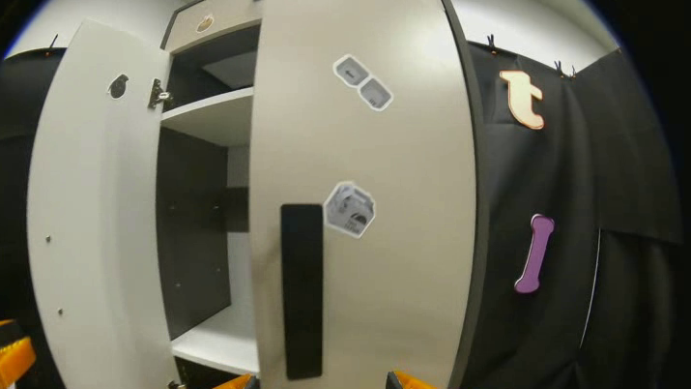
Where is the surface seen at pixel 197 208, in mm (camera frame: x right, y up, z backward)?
(-287, -16, -525)

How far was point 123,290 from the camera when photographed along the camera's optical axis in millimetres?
316

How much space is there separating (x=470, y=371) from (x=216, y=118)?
115.1 centimetres

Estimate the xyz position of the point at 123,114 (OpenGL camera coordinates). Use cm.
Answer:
(-33.1, 18.5, -33.9)

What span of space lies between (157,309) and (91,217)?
21.4 centimetres

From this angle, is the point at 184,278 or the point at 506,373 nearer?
the point at 184,278

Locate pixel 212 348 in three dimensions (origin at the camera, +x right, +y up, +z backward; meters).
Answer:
(-0.223, -0.278, -0.384)

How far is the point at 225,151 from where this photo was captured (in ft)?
2.076

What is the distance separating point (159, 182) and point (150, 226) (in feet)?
0.291

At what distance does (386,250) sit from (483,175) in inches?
6.78

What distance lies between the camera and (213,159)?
0.582 metres

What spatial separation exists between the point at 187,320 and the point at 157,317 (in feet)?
0.298

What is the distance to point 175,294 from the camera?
428mm

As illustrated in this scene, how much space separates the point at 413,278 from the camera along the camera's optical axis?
0.288 meters

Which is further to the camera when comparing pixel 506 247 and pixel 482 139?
pixel 506 247

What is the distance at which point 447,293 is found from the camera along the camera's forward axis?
0.305 meters

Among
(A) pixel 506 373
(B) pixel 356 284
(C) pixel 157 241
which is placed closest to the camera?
(B) pixel 356 284

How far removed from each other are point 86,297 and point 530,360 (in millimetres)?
1327

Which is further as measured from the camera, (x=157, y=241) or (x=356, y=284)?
(x=157, y=241)

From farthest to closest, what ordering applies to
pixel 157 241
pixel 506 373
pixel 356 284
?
pixel 506 373, pixel 157 241, pixel 356 284

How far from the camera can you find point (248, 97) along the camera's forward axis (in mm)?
384

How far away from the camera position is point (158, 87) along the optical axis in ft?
1.280

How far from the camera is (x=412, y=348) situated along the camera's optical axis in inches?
11.06
